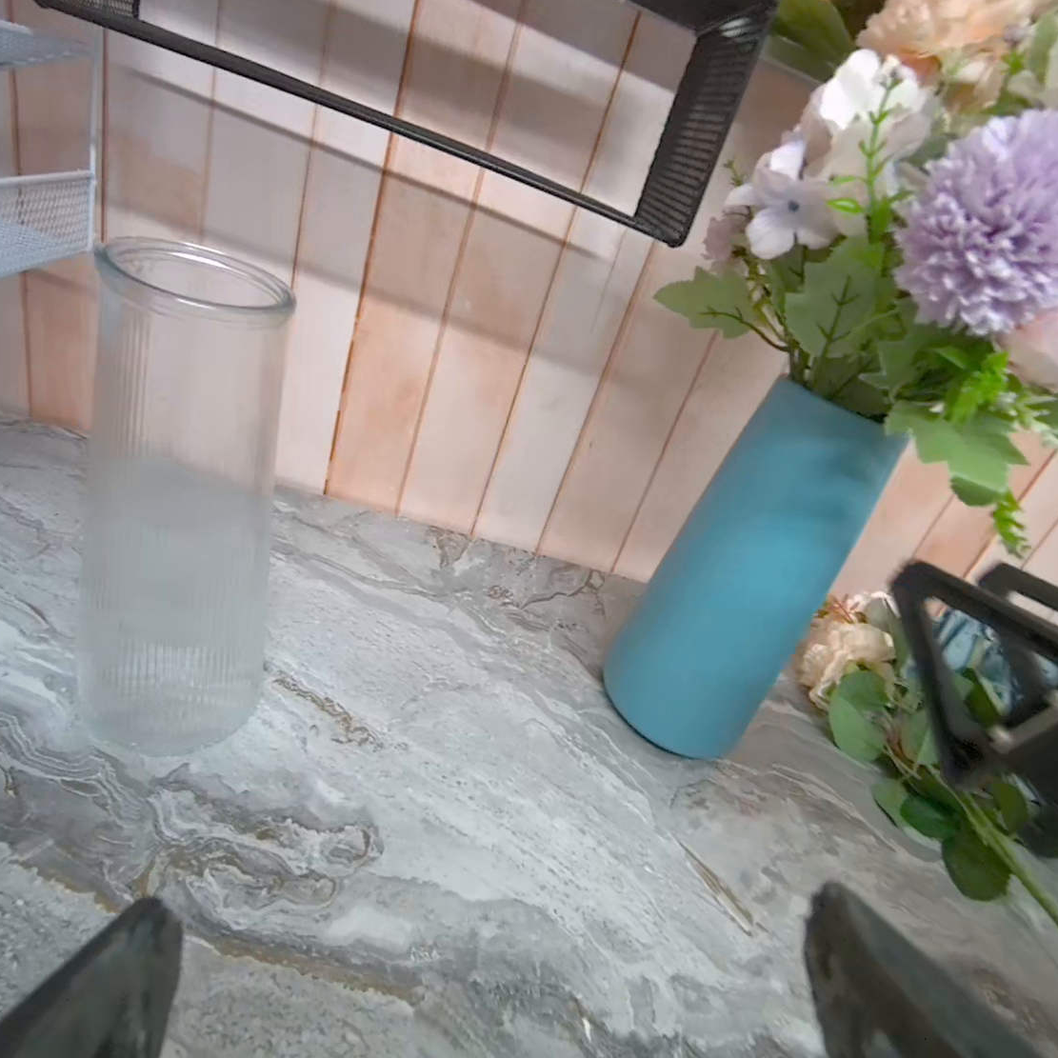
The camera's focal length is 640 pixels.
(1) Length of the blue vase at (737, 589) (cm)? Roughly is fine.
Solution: 21 cm
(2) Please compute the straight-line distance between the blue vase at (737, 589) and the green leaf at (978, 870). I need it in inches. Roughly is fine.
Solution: 10 in
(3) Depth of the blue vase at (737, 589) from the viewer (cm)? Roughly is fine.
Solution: 36 cm
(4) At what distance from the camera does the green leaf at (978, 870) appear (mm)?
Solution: 405 mm
